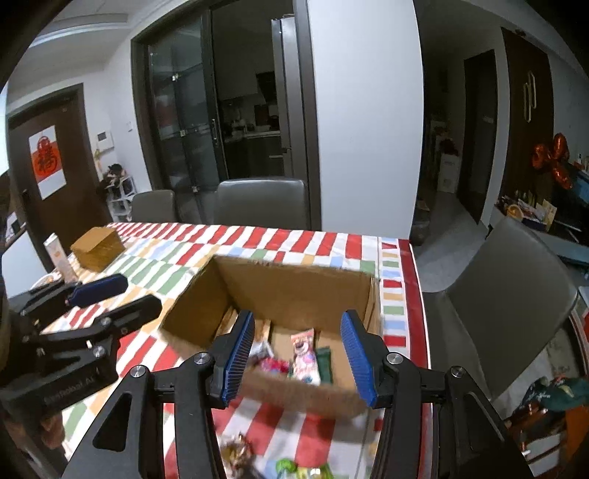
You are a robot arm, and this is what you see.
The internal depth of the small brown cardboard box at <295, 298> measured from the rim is 14.1 centimeters.
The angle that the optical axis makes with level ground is 32°.
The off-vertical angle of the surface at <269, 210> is 30°.
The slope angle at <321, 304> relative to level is 89°.
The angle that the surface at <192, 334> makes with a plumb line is 0°.
